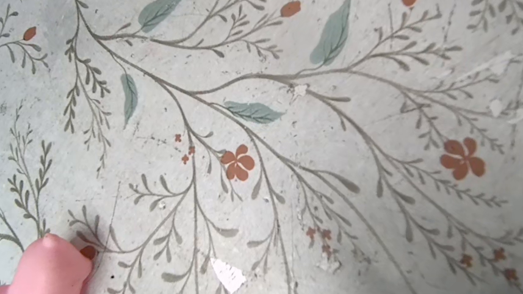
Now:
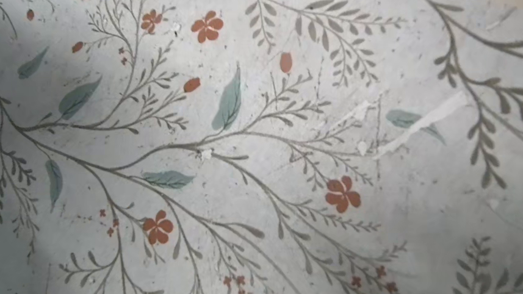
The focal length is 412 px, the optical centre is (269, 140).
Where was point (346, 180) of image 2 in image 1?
[469, 143]
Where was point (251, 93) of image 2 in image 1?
[362, 25]
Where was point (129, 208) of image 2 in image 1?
[207, 137]
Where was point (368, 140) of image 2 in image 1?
[505, 99]
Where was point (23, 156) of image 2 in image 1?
[98, 66]
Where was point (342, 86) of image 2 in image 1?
[479, 30]
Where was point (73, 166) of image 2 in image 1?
[150, 83]
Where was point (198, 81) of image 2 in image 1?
[298, 5]
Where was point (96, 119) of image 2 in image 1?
[178, 35]
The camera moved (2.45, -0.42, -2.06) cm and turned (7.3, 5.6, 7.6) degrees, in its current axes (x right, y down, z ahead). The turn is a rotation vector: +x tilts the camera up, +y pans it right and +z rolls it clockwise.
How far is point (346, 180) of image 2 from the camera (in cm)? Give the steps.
Same point in image 1: (469, 143)
Lens distortion: small
With the camera's turn undone = (469, 143) rotated by (-7.3, -5.6, -7.6) degrees = (424, 171)
Disparity in x = 424 - 346 = 78 px
Pixels from centre = 424 - 269 = 155 px
Depth = (focal length * move right - pixels from centre * move ahead) / disparity = (412 * 2.45 - 155 * (-2.06)) / 78 = (1009.4 - (-319.3)) / 78 = 1328.7 / 78 = 17.0 cm
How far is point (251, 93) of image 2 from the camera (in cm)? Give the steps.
Same point in image 1: (362, 25)
Lens distortion: small, but non-square pixels can throw off triangulation
Depth by eye ≈ 19.2 cm
